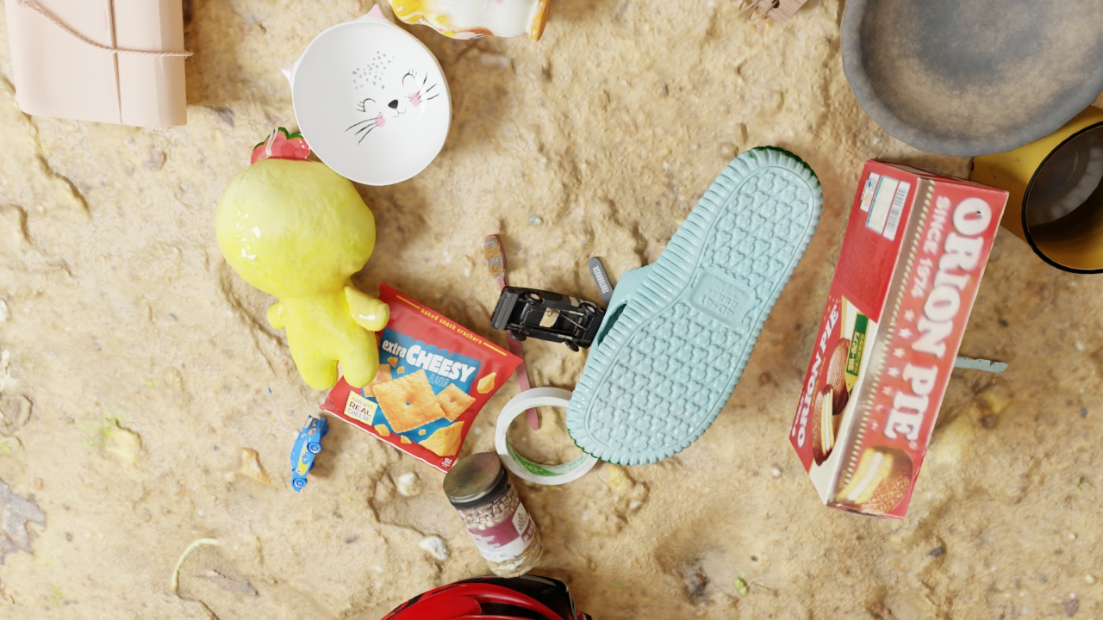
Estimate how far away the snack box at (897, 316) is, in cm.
56.8
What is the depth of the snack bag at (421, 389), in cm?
67.7
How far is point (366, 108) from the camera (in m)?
0.556
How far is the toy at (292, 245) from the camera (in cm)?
61.8
